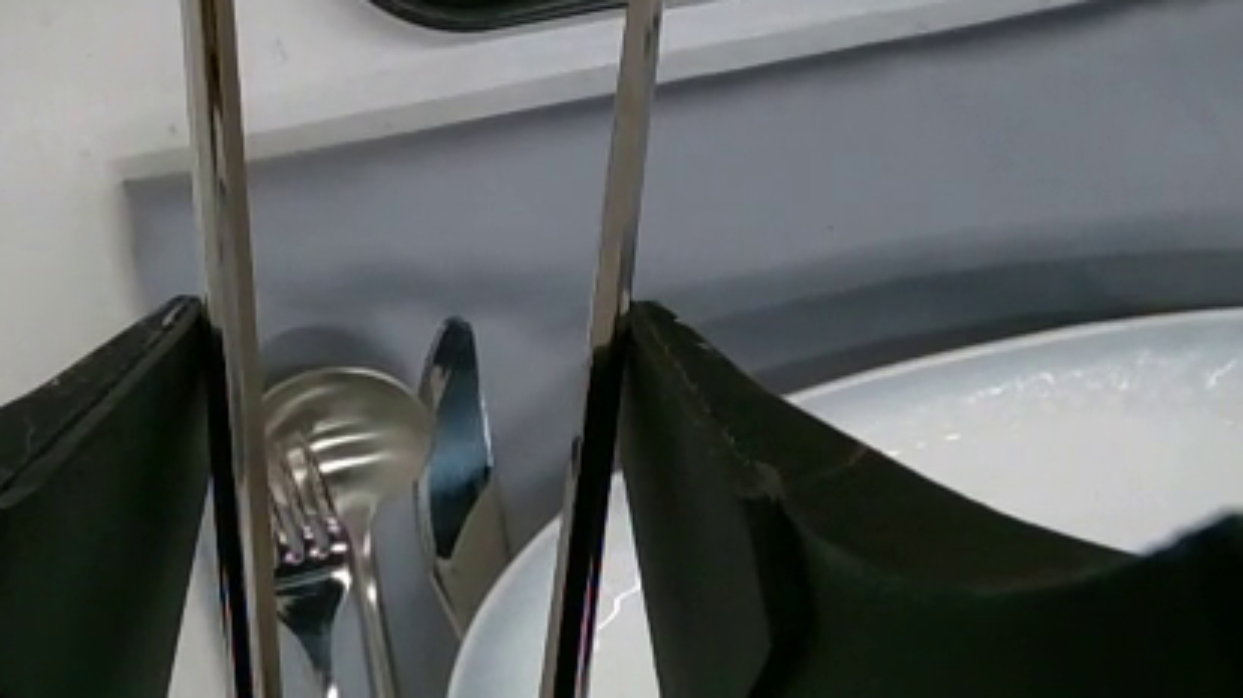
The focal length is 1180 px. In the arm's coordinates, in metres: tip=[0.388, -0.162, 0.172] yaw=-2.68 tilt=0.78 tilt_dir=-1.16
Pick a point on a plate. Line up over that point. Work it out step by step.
Plate: at (1121, 434)
Going straight down, the gripper lands at: (406, 195)
Gap right in the image ≈ 0.188 m
Gap up in the image ≈ -0.068 m
Image right, in the arm's axes = (cos(yaw), sin(yaw)) = (cos(-2.68), sin(-2.68)) = (-0.895, -0.445)
Image up, in the arm's axes = (-sin(yaw), cos(yaw)) = (0.445, -0.895)
Move = gap right * image right + gap up * image up = 0.188 * (-0.895, -0.445) + (-0.068) * (0.445, -0.895) = (-0.199, -0.023) m
New position = tip + move = (0.388, -0.162) + (-0.199, -0.023) = (0.189, -0.185) m
Length of the move = sqrt((-0.199)^2 + (-0.023)^2) = 0.200 m
Lined up before moving (within 0.02 m)? 0.200 >= 0.02, so no
